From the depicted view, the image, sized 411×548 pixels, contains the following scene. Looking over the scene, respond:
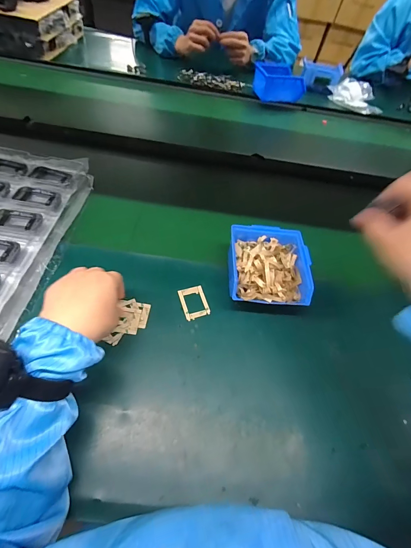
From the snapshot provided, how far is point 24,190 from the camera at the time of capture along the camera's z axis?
1.643ft

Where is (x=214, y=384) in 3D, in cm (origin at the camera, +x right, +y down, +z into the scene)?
(1.2, 15.3, 39.7)

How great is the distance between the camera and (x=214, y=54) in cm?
107.5

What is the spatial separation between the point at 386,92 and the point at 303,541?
135.2 cm

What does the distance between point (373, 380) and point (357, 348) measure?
0.05 meters

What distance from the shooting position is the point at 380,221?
0.30 meters

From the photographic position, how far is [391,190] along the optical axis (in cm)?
28.8

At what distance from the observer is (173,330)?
0.43 meters

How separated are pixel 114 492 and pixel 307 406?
26.8cm

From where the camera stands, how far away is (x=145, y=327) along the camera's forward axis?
16.94 inches

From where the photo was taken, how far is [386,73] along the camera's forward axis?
104.4cm

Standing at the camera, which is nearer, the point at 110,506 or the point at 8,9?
the point at 110,506

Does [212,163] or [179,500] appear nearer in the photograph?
[179,500]

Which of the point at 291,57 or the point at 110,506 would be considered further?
the point at 291,57

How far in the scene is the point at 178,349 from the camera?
0.42 meters

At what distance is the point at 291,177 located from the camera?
68.3 cm

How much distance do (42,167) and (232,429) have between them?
0.55m

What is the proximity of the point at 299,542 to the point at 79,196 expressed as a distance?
584 mm

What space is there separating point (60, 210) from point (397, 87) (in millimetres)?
1217

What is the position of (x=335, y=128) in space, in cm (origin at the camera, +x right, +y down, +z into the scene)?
(39.4, -44.0, 87.2)

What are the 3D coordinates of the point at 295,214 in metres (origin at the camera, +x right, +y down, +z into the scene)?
(0.228, -0.151, 0.729)

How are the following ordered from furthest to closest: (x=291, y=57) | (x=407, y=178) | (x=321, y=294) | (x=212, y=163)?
(x=291, y=57), (x=212, y=163), (x=321, y=294), (x=407, y=178)

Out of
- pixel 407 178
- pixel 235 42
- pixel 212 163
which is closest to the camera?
pixel 407 178
